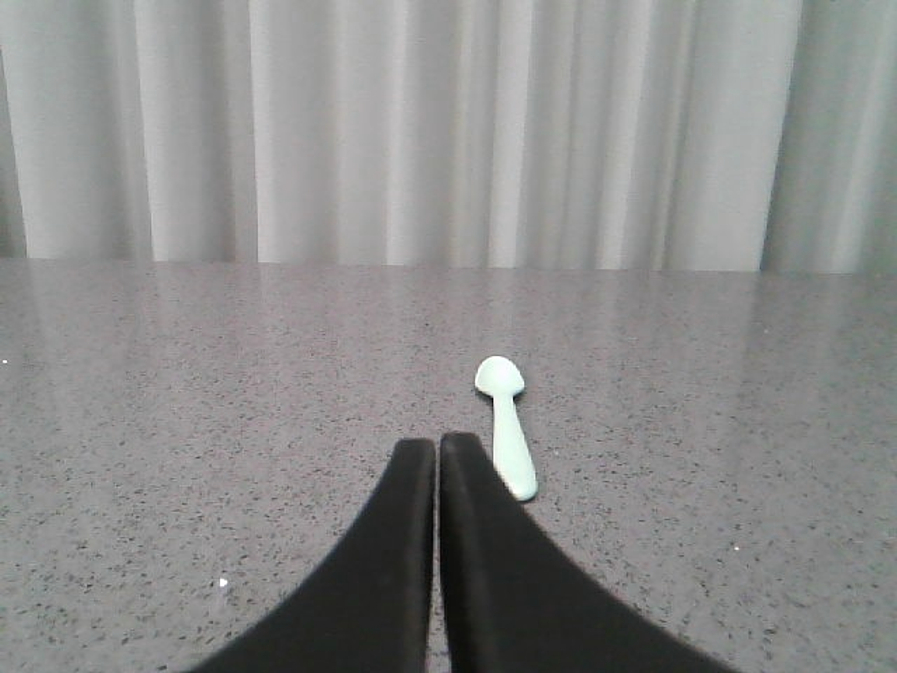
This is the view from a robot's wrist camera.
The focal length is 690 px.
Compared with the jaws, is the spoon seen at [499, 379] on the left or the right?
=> Right
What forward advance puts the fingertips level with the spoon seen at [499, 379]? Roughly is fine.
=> 0.31 metres
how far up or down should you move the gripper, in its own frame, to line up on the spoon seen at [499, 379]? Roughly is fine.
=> 0.14 metres down
